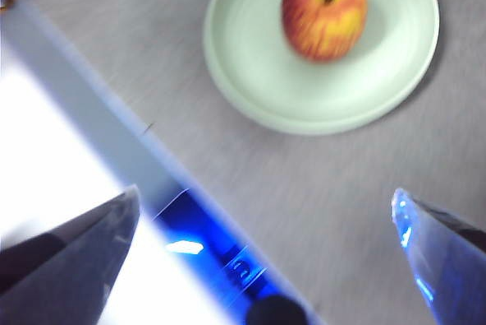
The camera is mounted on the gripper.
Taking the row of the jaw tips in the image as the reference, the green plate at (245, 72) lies above it.
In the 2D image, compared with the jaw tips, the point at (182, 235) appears lower.
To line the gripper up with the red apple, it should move 1.6 in to the right and 2.1 in up.
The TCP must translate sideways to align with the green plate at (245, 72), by 0.8 in to the left.
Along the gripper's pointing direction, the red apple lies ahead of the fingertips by 6.7 in.
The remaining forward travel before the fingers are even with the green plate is 9.0 in.
